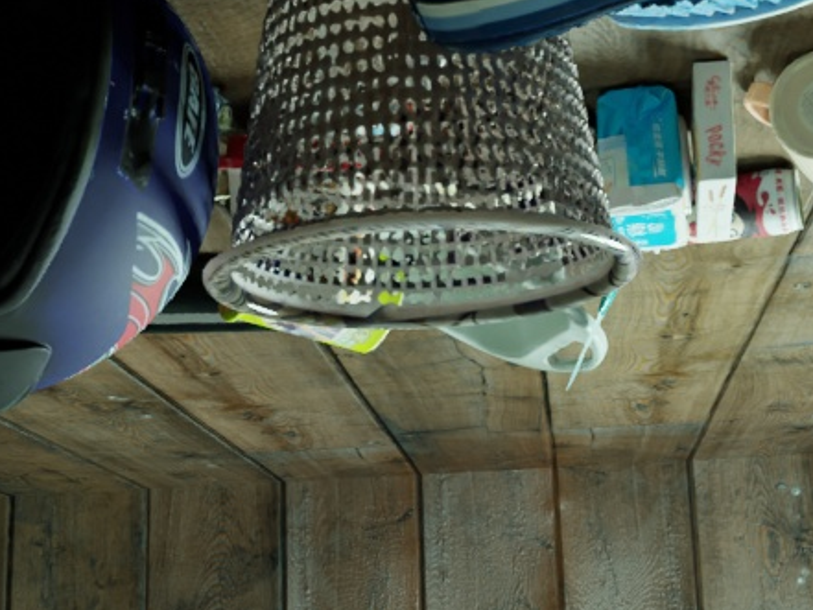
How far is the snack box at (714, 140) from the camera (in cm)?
118.1
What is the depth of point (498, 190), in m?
1.204
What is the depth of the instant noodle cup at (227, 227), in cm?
118.6
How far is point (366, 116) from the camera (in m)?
1.140
